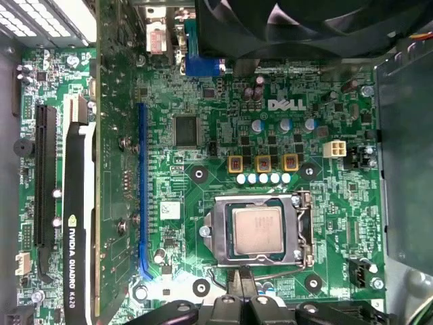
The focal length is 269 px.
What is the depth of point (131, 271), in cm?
14.5
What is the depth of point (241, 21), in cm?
11.6
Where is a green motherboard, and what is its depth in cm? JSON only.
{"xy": [203, 94], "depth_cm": 18.3}
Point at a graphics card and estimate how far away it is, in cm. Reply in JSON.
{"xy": [77, 230], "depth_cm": 10.6}
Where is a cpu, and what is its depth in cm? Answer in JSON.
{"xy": [257, 229], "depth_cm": 17.4}
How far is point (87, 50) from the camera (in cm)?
18.2
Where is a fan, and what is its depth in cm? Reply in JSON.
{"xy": [298, 27], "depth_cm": 12.3}
